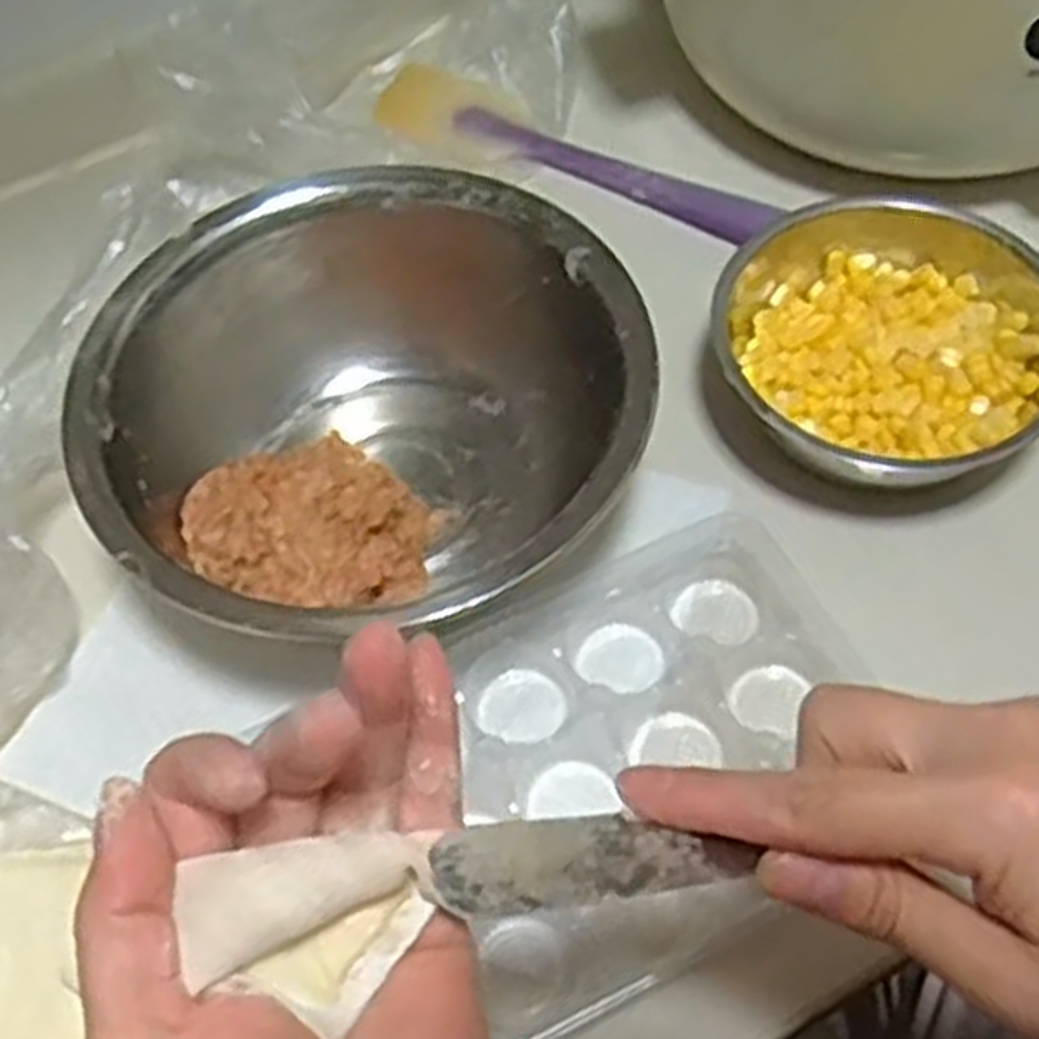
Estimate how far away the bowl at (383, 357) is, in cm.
49.3
